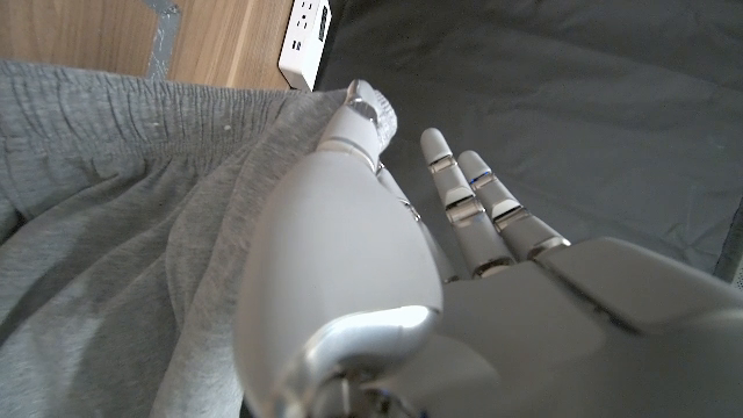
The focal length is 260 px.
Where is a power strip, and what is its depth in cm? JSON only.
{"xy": [310, 15], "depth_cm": 42.5}
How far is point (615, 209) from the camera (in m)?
0.445
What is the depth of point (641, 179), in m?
0.442
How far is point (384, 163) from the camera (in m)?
0.473
